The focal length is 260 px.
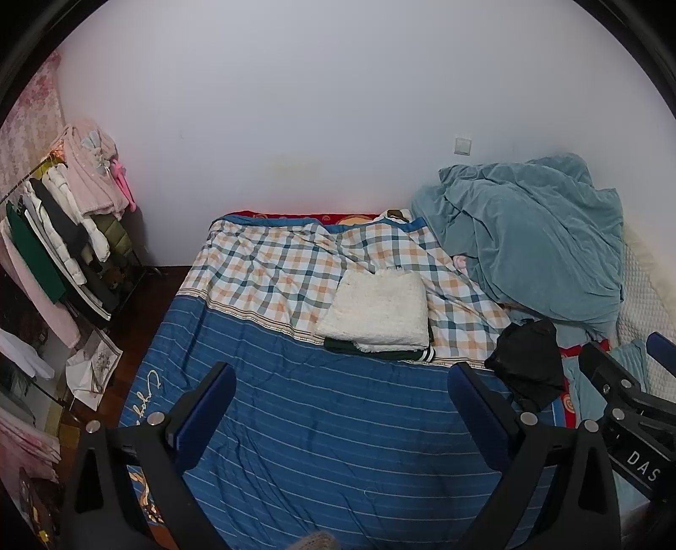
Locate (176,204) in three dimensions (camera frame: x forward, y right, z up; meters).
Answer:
(1.318, -1.001, 0.503)

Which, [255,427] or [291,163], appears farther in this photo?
[291,163]

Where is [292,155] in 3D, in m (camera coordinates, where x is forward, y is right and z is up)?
(1.081, -0.215, 0.606)

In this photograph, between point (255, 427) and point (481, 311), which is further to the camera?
point (481, 311)

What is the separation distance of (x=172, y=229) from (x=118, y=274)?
0.662 metres

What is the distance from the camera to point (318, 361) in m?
0.736

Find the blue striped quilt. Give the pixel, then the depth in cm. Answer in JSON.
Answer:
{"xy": [321, 427], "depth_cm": 59.5}

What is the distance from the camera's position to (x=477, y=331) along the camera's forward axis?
74.9 centimetres

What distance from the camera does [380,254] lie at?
0.987m

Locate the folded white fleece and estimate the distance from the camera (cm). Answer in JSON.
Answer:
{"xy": [378, 311], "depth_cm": 71.6}

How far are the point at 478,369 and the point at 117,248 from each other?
74.19 inches

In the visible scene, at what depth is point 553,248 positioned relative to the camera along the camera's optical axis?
0.625 meters

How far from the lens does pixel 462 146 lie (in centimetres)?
93.9

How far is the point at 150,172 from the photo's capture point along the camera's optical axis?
1144 mm

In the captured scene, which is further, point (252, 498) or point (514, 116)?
point (514, 116)

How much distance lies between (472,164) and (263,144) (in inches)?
38.48

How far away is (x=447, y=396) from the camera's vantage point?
627mm

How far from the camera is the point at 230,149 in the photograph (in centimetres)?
106.8

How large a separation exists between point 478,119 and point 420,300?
0.851 meters
